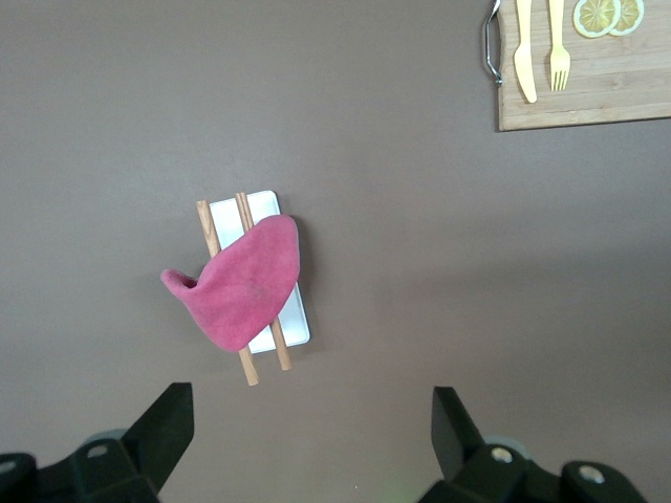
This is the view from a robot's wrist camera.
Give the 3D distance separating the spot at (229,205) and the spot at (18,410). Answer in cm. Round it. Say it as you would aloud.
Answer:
forty-nine centimetres
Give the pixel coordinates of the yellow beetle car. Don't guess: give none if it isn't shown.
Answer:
none
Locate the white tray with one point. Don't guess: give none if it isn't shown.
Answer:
(298,328)
